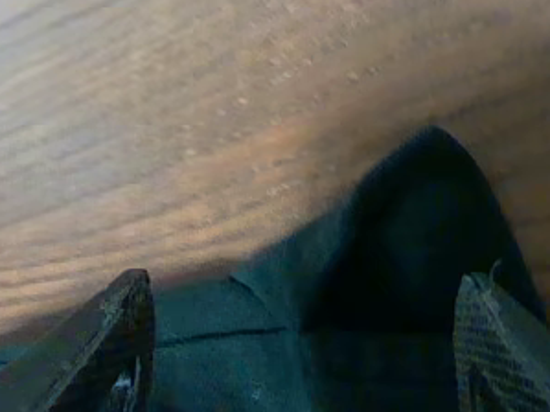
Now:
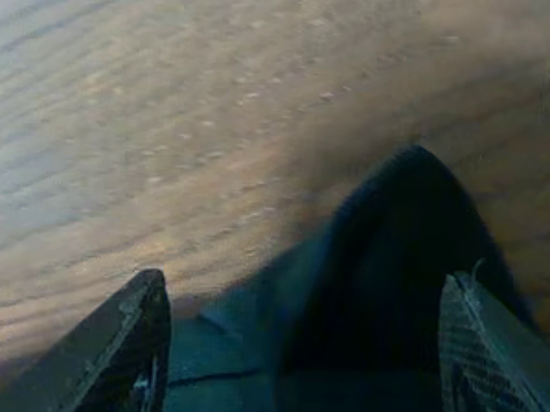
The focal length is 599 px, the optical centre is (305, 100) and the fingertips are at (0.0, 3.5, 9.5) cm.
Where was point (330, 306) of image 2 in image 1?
[350, 272]
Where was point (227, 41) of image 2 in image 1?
[262, 23]
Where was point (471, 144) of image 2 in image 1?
[490, 125]
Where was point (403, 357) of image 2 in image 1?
[415, 321]
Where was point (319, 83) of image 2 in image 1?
[348, 65]
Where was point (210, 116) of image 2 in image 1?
[245, 94]
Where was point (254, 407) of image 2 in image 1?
[278, 361]
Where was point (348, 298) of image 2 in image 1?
[366, 267]
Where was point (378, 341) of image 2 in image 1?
[392, 305]
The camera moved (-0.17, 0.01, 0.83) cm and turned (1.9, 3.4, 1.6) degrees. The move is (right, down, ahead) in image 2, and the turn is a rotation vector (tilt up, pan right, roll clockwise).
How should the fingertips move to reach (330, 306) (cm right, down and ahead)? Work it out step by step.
Match in image 1: (350, 272)
Lens distortion: small
Corrected for the turn = (350, 272) rotated by (-1.9, -3.4, -1.6) degrees = (320, 292)
Disparity in y = 292 − 306 = -14 px
Pixels from centre = 292 − 100 = 192 px
Depth = (focal length × move down − pixels from centre × move ahead) ÷ disparity = (599 × 0.01 − 192 × 0.83) ÷ (-14) = (5.99 − 159.36) ÷ (-14) = -153.37 ÷ (-14) = 11.0 cm
Right of the camera = (x − centre x) × depth ÷ focal length = (330 − 305) × 11.0 ÷ 599 = 0.5 cm
Down from the camera = (y − centre y) × depth ÷ focal length = (306 − 100) × 11.0 ÷ 599 = 3.8 cm
From the fingertips = (right, down, depth) − fingertips = (0.5, 3.8, 11.0) − (0.0, 3.5, 9.5) = (0.5, 0.3, 1.5) cm
If I closed now, would that point be between the fingertips? maybe
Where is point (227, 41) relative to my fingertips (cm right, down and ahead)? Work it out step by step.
Match in image 1: (262, 23)
Lens distortion: small
Corrected for the turn = (262, 23) rotated by (-1.9, -3.4, -1.6) degrees = (224, 44)
Disparity in x = 224 − 227 = -3 px, too small to triangulate
Depth ≈ 15.3 cm
Right of the camera = (x − centre x) × depth ÷ focal length = (227 − 305) × 15.3 ÷ 599 = -2.0 cm
Down from the camera = (y − centre y) × depth ÷ focal length = (41 − 100) × 15.3 ÷ 599 = -1.5 cm
From the fingertips = (right, down, depth) − fingertips = (-2.0, -1.5, 15.3) − (0.0, 3.5, 9.5) = (-2.0, -5.0, 5.8) cm
If I closed now, would that point be between the fingertips? no
